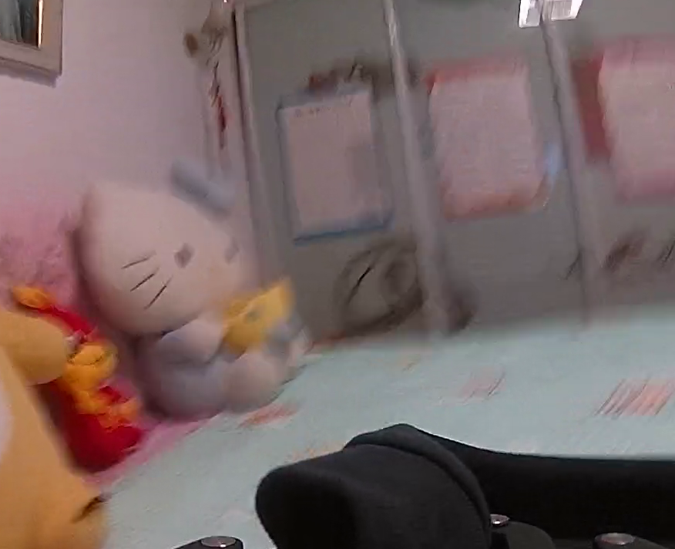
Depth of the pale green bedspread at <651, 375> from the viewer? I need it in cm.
Somewhere near 70.1 cm.
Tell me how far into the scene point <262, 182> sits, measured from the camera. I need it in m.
I'd estimate 2.460 m.
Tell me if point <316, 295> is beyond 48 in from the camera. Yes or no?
yes
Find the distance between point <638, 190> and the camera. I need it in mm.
It's 2049 mm away.
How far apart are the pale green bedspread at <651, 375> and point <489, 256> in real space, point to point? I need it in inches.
The distance is about 62.1 in.
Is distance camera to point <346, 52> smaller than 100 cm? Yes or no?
no
